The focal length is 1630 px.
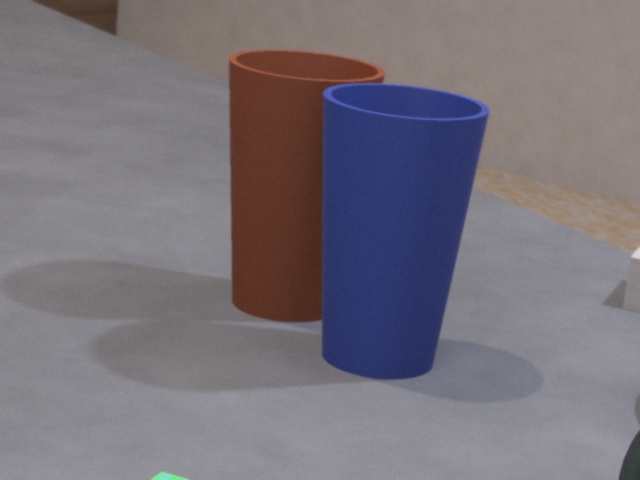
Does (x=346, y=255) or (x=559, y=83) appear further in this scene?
(x=559, y=83)

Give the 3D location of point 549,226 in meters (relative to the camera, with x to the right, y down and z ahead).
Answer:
(0.127, -0.007, 0.901)

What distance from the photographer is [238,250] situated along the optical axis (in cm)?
70.8

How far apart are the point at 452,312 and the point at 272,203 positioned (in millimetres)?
108

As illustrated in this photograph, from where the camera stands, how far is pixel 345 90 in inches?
26.01

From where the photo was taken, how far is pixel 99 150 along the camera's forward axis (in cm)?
96.9

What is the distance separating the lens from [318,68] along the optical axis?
2.392 ft

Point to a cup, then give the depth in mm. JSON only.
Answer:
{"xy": [393, 221], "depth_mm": 627}

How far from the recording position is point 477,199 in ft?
3.095

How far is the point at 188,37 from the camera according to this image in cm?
474.8

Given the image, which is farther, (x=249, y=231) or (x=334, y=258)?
(x=249, y=231)

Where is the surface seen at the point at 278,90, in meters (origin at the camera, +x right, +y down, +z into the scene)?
(-0.017, -0.062, 0.670)

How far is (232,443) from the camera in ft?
1.895

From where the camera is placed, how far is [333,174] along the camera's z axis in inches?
25.05

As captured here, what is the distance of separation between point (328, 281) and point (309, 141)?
6.3 cm

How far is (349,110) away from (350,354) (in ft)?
0.329

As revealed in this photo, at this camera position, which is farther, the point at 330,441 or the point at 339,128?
the point at 339,128

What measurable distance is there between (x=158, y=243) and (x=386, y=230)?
7.92 inches
